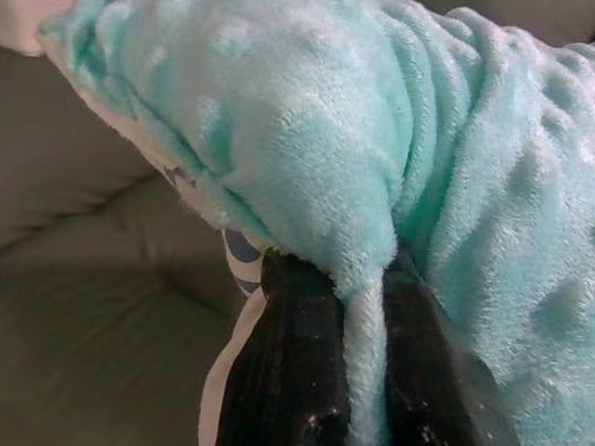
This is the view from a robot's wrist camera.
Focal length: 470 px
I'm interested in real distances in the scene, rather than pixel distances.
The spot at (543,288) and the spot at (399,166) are 3.8 cm apart.
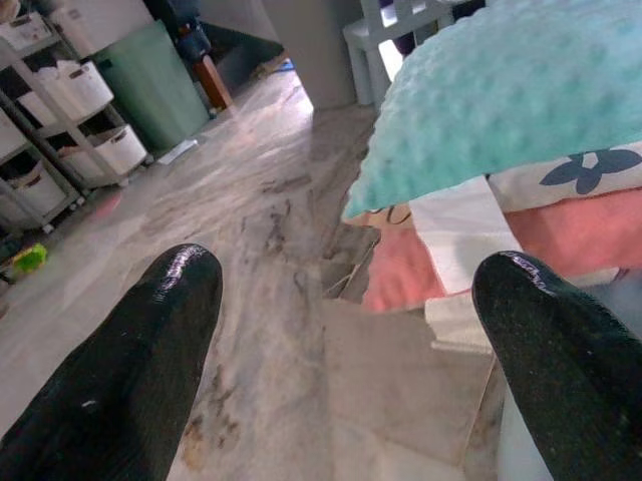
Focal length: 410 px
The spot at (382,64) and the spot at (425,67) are 106.5 cm apart.
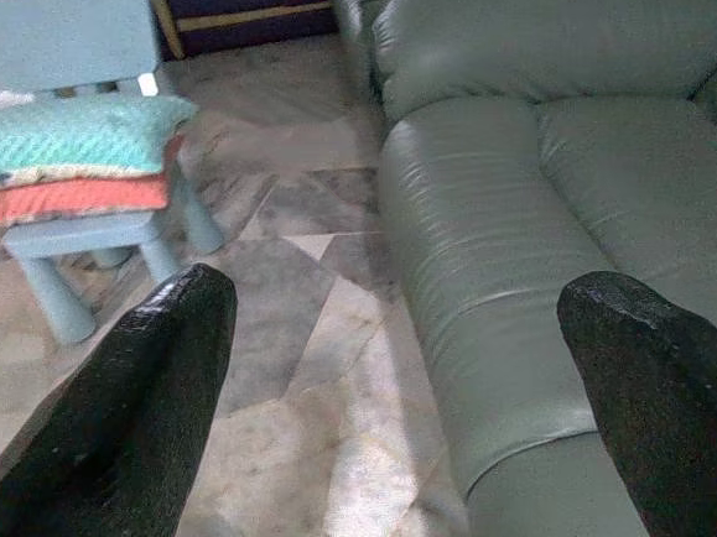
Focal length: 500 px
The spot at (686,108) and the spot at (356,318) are 73.2 cm apart.
